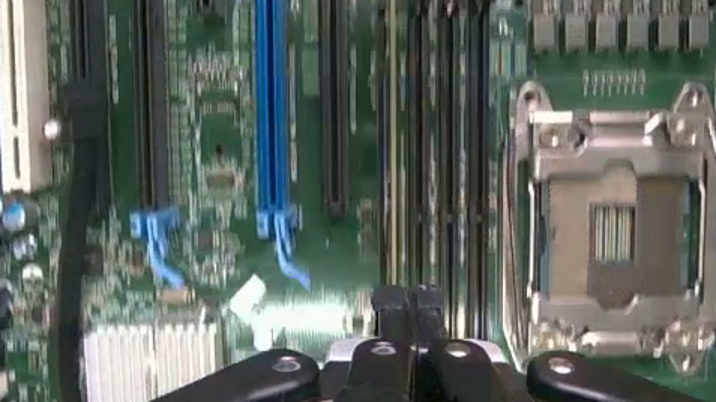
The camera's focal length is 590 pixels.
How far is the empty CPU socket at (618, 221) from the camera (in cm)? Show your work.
True span ≈ 8.4 cm
Edges: (618, 111), (618, 354)
Span in the image = 354 − 111 = 243 px
Depth = focal length × true span ÷ span in the image = 590 × 8.4 ÷ 243 = 20.4 cm
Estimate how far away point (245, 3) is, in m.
0.199
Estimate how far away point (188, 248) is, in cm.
20.4
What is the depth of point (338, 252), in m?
0.204
